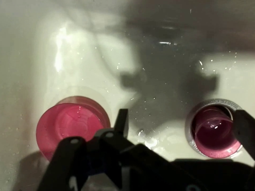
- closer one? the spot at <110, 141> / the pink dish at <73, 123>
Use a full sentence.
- Between the pink dish at <73, 123> and the spot at <110, 141>, the nearer to the camera turns out to be the spot at <110, 141>.
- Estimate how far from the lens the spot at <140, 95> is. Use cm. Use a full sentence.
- The range from the camera to the spot at <140, 95> is 35.3 cm.
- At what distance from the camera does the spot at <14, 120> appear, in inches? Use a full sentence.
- The range from the camera to the spot at <14, 120> is 13.4 in.
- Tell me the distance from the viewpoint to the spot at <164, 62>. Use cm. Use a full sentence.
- The spot at <164, 62> appears at a camera distance of 33.3 cm.
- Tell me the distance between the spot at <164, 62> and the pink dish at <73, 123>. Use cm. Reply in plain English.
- Straight-line distance, the spot at <164, 62> to the pink dish at <73, 123>: 20.2 cm.
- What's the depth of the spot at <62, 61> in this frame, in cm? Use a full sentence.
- From the viewpoint of this photo, the spot at <62, 61> is 36.5 cm away.
